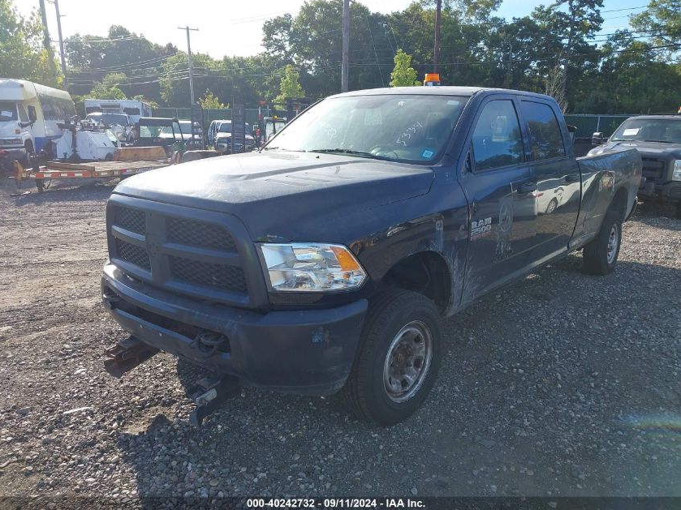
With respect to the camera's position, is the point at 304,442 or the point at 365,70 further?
the point at 365,70

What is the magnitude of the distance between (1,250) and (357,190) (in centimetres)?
671

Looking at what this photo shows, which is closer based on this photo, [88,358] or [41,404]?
[41,404]

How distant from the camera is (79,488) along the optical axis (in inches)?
104

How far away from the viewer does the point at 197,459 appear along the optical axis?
2.87m

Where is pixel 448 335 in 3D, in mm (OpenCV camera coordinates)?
(930, 692, 4526)

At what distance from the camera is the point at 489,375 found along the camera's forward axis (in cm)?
386

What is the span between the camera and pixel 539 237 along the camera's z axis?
448cm

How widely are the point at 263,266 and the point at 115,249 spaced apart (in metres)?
1.39

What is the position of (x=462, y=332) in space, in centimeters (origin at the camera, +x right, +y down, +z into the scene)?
(106, 68, 458)

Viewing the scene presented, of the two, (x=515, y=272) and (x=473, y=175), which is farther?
(x=515, y=272)

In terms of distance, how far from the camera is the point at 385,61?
167 feet

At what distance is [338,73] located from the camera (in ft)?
181

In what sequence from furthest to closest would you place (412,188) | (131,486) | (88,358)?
(88,358), (412,188), (131,486)

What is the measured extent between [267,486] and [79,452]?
3.60ft

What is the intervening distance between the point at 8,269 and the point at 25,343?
2.82m

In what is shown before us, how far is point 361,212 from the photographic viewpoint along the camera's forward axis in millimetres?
2810

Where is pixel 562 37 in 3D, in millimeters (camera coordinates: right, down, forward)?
(20139, -19698, 47561)

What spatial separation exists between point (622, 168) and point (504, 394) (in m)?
3.83

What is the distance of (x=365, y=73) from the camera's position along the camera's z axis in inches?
1993

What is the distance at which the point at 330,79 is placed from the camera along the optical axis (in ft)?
183

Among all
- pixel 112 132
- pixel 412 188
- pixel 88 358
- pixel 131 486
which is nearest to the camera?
pixel 131 486

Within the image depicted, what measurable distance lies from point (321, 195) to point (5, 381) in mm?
2627
